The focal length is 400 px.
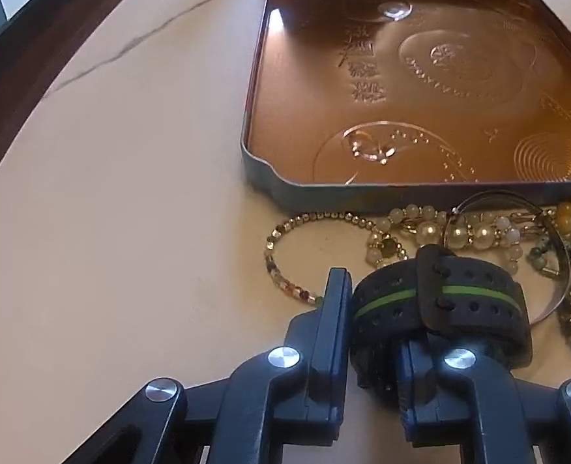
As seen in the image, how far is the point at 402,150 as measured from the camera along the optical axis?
0.198 m

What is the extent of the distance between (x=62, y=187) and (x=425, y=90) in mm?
224

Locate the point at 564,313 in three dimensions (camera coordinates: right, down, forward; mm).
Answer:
(118, 40, 141)

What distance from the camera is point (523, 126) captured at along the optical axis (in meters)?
0.205

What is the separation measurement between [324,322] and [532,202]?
0.455 ft

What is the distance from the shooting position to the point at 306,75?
9.32 inches

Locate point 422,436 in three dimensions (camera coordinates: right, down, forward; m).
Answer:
(0.024, 0.040, 0.066)

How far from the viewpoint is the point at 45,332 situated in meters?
0.157

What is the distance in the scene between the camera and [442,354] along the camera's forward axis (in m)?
0.078

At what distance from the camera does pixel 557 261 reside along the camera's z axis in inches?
6.15

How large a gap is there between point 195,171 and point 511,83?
21.2 cm

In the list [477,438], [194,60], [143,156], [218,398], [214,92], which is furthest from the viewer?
[194,60]

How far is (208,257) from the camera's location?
0.571 feet

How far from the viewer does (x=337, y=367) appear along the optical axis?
0.080m

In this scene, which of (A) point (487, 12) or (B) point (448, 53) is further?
(A) point (487, 12)

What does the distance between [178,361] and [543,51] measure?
0.331m

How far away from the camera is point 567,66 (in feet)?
0.782

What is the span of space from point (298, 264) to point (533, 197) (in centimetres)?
11.9

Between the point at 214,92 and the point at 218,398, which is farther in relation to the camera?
the point at 214,92

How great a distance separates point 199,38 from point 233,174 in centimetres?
14.0

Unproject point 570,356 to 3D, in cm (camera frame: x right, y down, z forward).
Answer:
(11.6, 5.9, 13.4)

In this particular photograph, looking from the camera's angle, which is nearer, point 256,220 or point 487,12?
point 256,220

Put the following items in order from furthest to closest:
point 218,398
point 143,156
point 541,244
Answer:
point 143,156
point 541,244
point 218,398
